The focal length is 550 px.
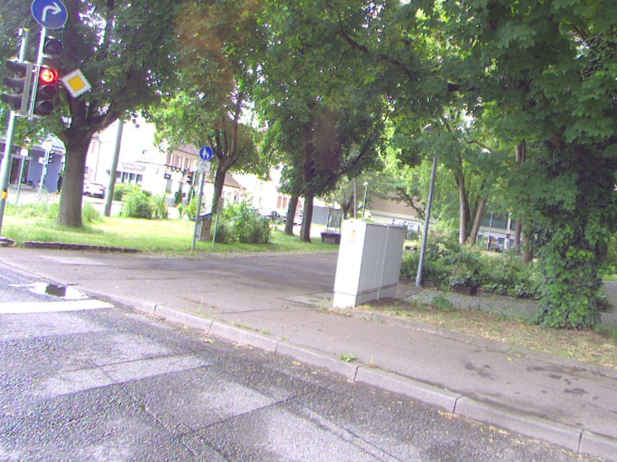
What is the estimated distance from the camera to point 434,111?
35.5 ft

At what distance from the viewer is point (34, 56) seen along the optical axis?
13659 mm

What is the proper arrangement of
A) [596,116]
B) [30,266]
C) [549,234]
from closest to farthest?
[596,116] < [549,234] < [30,266]

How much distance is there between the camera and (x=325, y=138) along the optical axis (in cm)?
2409

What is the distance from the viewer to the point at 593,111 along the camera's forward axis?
576 cm

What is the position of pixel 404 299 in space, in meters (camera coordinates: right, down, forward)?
(1.94, 1.33, 10.93)

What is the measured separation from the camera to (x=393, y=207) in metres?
71.6

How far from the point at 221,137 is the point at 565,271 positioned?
87.3 feet

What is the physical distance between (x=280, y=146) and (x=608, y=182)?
1928cm

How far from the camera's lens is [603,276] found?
7.64m

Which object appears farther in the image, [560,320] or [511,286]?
[511,286]

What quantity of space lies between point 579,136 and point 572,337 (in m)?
3.16

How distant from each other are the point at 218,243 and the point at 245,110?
1308 cm

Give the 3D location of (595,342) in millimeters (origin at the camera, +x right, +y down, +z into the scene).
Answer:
(4120, 1556, 7408)

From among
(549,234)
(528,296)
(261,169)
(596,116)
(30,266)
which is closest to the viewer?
(596,116)

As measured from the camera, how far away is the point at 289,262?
16606 millimetres

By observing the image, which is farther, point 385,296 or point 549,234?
point 385,296

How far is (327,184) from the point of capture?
27.3 meters

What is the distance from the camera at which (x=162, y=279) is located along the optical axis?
996 centimetres

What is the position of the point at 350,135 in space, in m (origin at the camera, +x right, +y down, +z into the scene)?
(1.93, -4.22, 24.81)

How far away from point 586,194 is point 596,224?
754 millimetres

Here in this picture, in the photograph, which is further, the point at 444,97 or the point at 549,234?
the point at 444,97

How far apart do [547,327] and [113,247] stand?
10.1 m
